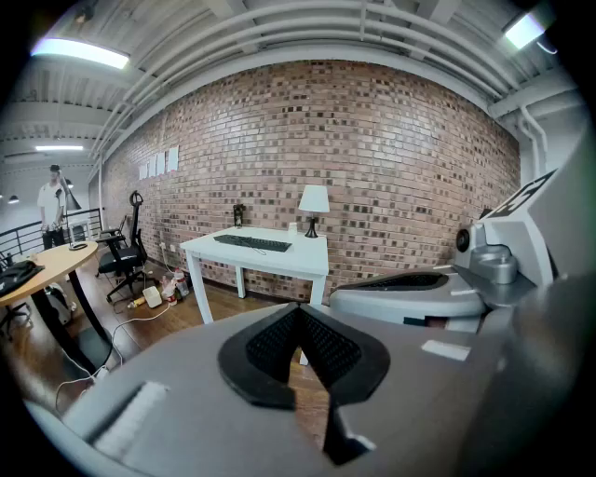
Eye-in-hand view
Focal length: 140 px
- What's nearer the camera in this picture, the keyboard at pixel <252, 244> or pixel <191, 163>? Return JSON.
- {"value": "keyboard at pixel <252, 244>"}
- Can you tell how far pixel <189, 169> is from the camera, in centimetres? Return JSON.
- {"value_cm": 120.8}
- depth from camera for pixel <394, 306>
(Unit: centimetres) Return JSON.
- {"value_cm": 6.1}
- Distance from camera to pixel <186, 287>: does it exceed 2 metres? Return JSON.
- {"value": false}
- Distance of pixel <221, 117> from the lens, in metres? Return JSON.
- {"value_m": 1.027}
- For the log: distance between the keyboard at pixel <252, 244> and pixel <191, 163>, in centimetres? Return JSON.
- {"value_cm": 130.7}
